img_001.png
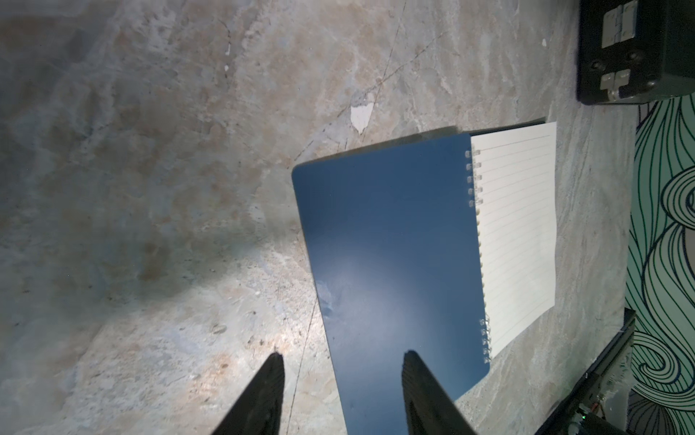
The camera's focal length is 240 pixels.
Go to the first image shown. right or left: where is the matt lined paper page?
Right.
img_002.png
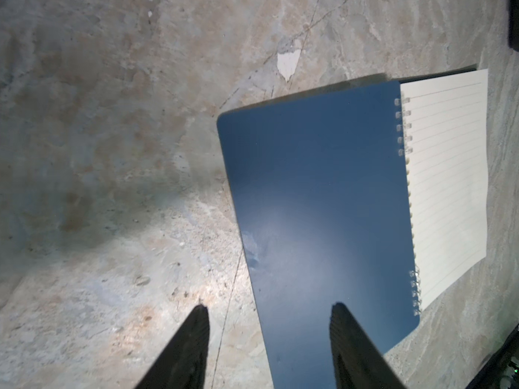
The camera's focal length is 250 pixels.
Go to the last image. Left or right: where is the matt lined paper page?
Right.
